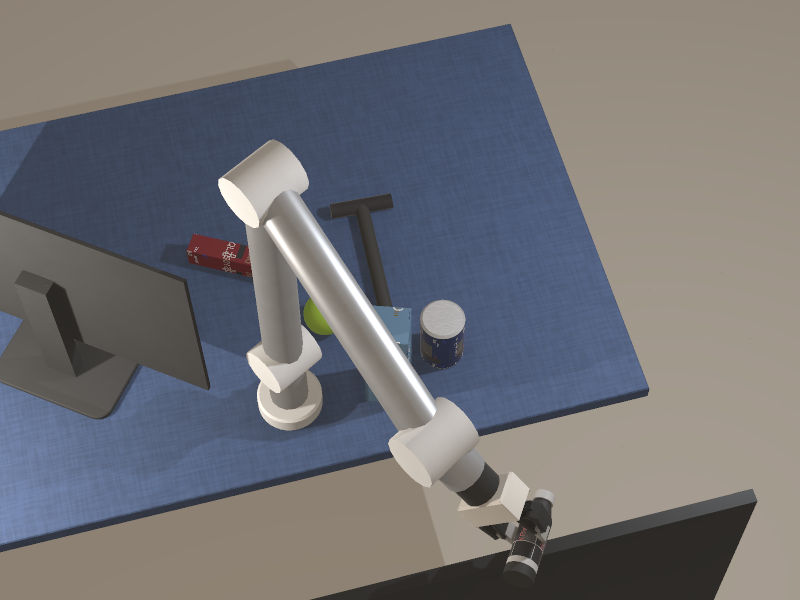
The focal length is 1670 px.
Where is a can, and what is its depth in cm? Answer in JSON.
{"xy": [442, 333], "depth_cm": 270.7}
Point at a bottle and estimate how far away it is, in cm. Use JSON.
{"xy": [527, 549], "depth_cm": 225.6}
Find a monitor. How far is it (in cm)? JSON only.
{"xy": [89, 320], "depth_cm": 263.2}
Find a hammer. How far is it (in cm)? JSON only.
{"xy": [368, 237], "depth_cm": 290.2}
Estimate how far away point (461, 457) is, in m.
2.17
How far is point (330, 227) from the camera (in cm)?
294.3
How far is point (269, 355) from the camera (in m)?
2.58
